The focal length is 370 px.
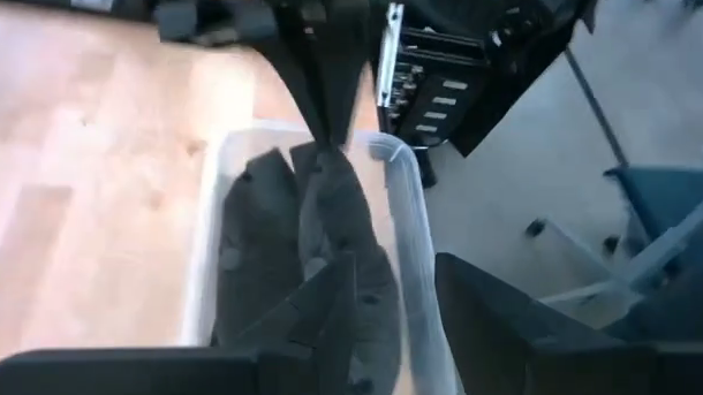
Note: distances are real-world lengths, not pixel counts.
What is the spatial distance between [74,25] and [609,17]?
3.42m

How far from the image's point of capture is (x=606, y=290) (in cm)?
107.6

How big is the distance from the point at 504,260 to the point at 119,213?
1360 mm

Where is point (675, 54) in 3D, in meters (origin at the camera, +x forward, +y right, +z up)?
(2.679, 2.382, 1.049)

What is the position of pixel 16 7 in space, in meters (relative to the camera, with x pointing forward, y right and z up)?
(0.517, -0.460, 0.262)

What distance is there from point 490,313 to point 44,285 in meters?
0.43

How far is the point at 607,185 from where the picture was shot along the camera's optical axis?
179.9 cm

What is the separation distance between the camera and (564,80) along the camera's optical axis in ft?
7.19

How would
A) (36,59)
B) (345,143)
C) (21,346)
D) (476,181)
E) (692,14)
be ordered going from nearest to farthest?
1. (345,143)
2. (21,346)
3. (36,59)
4. (476,181)
5. (692,14)

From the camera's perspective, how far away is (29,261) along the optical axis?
0.36 m

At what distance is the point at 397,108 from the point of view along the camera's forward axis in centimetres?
74.5

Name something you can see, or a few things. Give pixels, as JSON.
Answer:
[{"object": "clear bin", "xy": [408, 234]}]

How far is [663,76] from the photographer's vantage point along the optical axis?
2.48 m

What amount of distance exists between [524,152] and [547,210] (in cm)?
31.6

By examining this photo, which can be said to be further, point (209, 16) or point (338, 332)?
point (209, 16)

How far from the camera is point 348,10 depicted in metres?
0.19

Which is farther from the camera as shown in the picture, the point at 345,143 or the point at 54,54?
the point at 54,54

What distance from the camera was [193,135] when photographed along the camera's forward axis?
482mm
